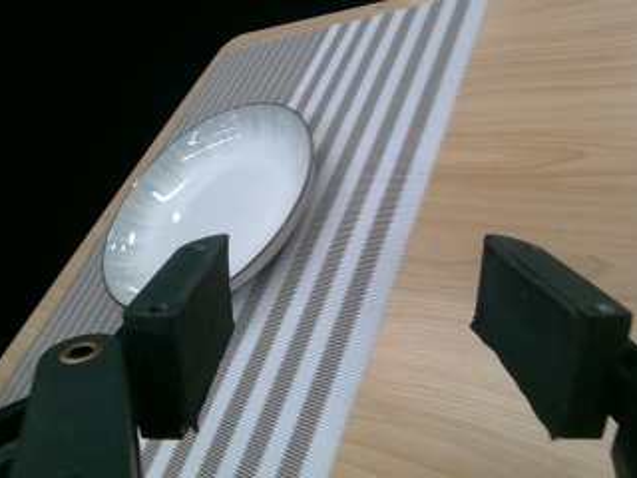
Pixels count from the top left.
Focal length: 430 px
The white plate at 217,196 is how far from point 130,228? Measure in centimetres. Digits only.
7.3

Depth to point 192,188, please. Measure in centimetres. Digits only.
36.3

Tell me how far into the scene the white plate at 217,196 sits, measured from the camera. Measure in centimetres. Digits only.
34.7

